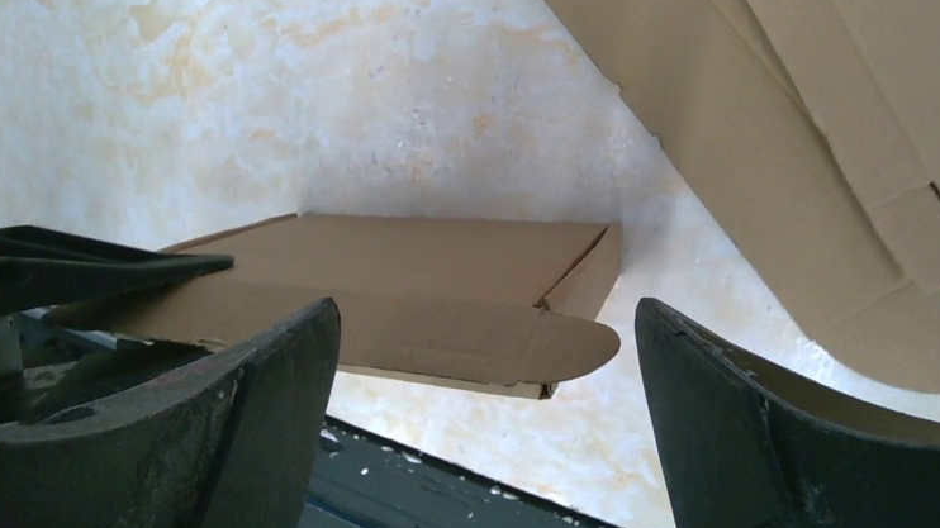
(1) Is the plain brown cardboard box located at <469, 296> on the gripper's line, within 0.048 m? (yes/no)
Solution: Yes.
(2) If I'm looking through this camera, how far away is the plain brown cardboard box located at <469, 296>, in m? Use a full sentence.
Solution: The plain brown cardboard box located at <469, 296> has a depth from the camera of 0.177 m.
